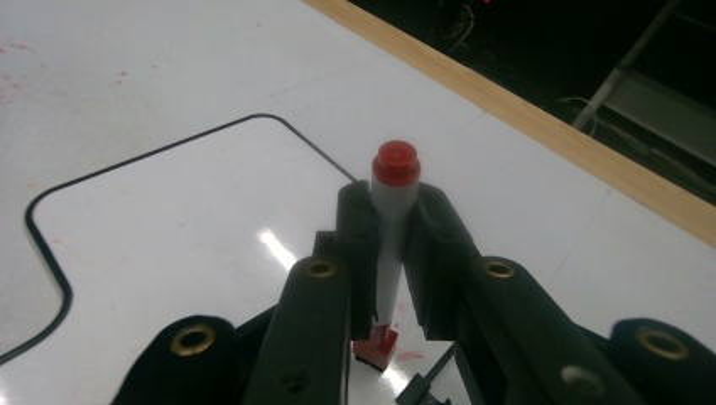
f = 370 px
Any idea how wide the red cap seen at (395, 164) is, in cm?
It's about 1cm across.
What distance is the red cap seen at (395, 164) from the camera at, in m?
The camera is 0.09m from the red cap seen at (395, 164).
